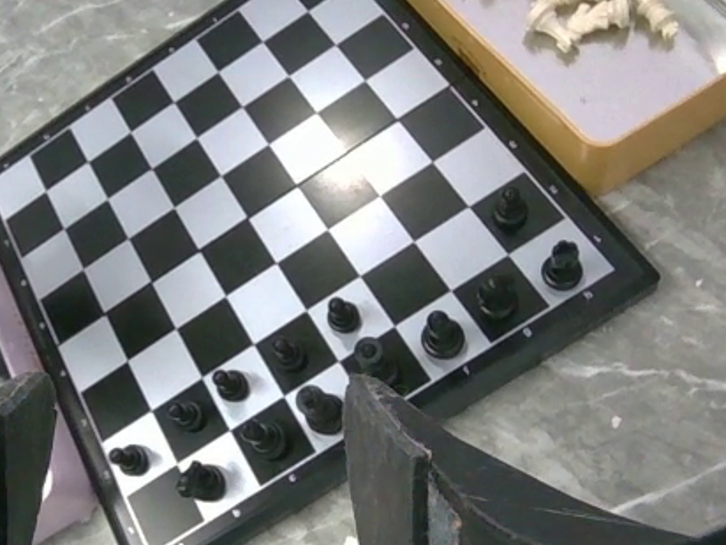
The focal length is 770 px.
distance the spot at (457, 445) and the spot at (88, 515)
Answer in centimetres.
Around 33.2cm

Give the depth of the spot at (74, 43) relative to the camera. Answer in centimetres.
Around 50.3cm

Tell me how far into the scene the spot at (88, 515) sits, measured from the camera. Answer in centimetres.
Around 38.0cm

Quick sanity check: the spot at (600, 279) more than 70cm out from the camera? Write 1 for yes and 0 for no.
0

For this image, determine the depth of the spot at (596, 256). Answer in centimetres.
Around 37.4cm

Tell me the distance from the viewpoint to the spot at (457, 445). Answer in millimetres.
Around 106mm

